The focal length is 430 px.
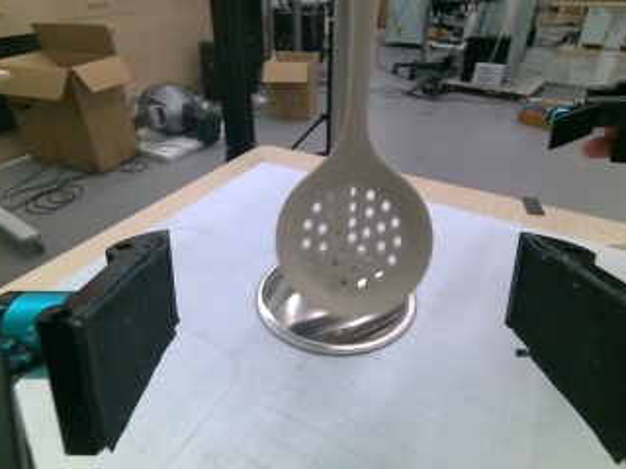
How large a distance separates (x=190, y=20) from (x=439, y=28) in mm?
2734

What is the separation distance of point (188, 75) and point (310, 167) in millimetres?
2906

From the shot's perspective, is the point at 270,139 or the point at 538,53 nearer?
the point at 270,139

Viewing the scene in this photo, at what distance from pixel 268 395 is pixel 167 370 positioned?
0.085 meters

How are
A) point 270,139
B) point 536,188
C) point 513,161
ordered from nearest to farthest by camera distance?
point 536,188 < point 513,161 < point 270,139

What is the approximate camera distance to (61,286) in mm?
407

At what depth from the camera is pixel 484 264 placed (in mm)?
446

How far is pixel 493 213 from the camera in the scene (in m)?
0.561

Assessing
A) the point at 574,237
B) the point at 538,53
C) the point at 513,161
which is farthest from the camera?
the point at 538,53

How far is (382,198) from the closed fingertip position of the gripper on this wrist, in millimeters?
172

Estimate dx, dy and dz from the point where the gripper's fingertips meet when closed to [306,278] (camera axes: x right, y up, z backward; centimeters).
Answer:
(-1.1, -2.2, -17.0)

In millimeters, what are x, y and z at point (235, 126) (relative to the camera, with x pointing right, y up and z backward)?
(-262, 367, -1430)

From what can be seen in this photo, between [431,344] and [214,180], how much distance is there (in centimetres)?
41.9

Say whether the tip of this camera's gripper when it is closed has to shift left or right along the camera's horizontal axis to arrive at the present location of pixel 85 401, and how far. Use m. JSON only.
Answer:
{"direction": "left", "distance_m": 0.037}

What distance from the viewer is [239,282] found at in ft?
1.371

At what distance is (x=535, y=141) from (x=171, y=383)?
2739 millimetres

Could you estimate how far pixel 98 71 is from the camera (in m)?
1.906

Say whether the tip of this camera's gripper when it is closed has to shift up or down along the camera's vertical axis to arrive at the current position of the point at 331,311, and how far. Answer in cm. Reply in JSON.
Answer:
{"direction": "down", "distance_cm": 4.4}

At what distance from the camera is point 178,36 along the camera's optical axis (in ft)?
9.912

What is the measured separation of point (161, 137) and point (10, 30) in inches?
34.68

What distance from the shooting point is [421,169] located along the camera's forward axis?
223.9 cm

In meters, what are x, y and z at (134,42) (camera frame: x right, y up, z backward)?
(-1.171, 1.261, -2.728)

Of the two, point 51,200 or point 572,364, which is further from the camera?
point 51,200

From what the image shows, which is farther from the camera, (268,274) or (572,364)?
(268,274)

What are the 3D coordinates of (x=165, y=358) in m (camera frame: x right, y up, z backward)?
(-0.119, -0.100, -0.338)

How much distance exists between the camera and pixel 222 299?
398 millimetres

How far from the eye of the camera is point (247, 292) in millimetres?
407
